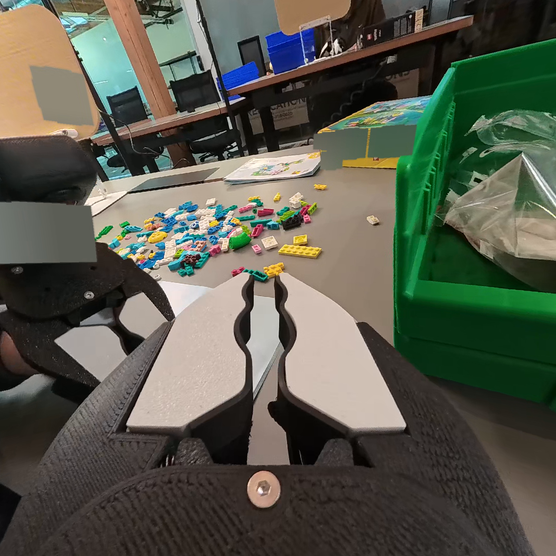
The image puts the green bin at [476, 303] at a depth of 11.4 cm.
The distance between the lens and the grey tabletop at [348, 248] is 31.0 cm.
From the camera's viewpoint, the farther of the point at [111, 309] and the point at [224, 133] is the point at [224, 133].
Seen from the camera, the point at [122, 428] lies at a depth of 5.9 cm.
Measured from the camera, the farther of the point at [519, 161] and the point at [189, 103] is the point at [189, 103].
